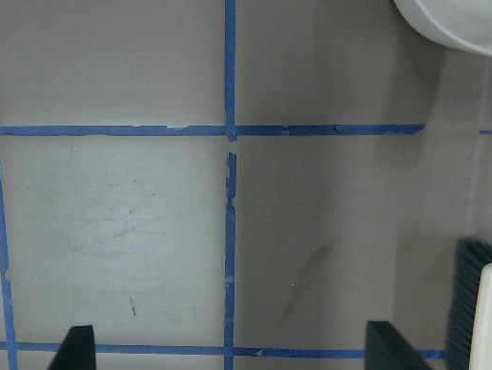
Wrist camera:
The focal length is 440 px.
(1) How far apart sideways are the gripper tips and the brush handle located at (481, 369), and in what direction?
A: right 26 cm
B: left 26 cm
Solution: A
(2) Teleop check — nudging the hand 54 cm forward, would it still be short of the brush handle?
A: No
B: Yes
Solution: A
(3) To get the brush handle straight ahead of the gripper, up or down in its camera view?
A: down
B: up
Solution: A
